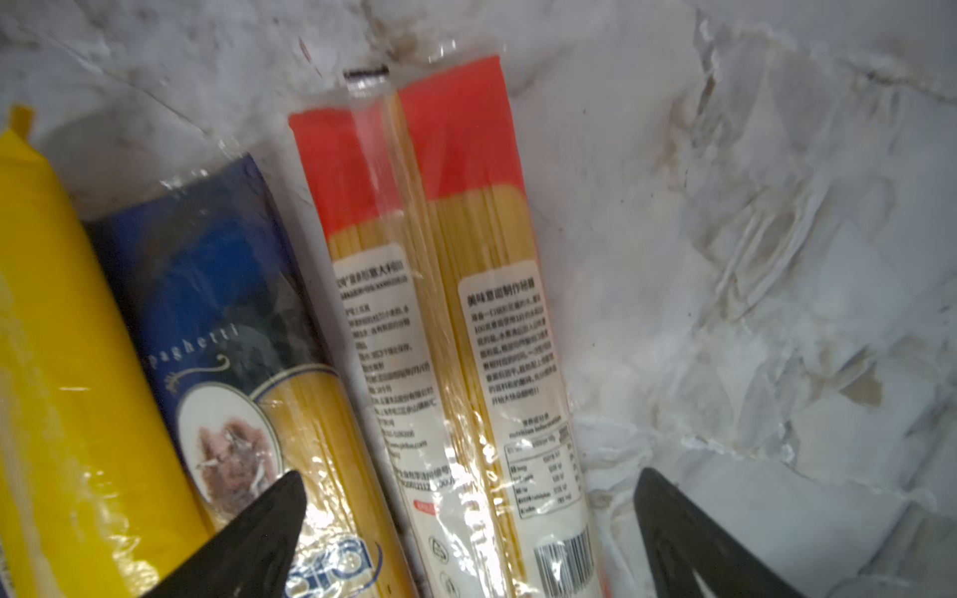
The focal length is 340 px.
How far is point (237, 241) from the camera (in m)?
0.129
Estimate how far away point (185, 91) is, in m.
0.144
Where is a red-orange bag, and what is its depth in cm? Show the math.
Location: (456, 311)
Edges: (361, 361), (549, 324)
Size in pixels = sqrt((549 - 361)**2 + (361 - 324)**2) = 192 px
Physical size ~ 7.8 cm
Depth = focal length * physical size / size in pixels = 340 * 7.8 / 192 = 13.8 cm
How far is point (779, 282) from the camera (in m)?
0.157
